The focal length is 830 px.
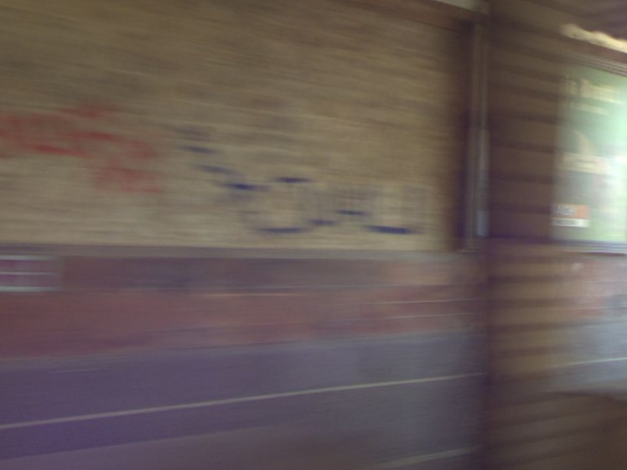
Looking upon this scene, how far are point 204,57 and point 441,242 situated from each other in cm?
378

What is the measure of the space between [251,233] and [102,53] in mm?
2327

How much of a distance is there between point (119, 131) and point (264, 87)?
1673mm

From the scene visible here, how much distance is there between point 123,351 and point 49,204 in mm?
1531

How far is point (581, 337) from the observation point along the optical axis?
10.2 m

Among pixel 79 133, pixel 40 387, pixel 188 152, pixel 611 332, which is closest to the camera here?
pixel 40 387

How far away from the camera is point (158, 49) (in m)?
8.89

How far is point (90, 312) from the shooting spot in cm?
843

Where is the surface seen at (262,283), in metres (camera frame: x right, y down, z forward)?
(-0.53, 0.52, 9.34)

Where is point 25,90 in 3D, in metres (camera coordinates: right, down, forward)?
(-2.59, -1.28, 8.26)

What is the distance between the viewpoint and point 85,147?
8522mm

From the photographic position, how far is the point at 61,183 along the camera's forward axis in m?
8.45

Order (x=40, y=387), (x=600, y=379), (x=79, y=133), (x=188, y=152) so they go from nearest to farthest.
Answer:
(x=40, y=387) → (x=600, y=379) → (x=79, y=133) → (x=188, y=152)

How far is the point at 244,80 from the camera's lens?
936cm

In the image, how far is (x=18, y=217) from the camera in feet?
27.1

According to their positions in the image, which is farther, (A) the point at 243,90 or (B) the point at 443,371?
(A) the point at 243,90

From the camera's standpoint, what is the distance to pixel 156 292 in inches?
344

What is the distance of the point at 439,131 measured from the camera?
1071 cm

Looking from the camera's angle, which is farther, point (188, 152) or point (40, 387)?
point (188, 152)

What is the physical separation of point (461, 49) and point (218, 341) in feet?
20.7

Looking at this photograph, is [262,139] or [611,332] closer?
[262,139]

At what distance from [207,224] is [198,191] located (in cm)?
35

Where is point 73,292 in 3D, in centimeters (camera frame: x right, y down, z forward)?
(-222, 53, 835)
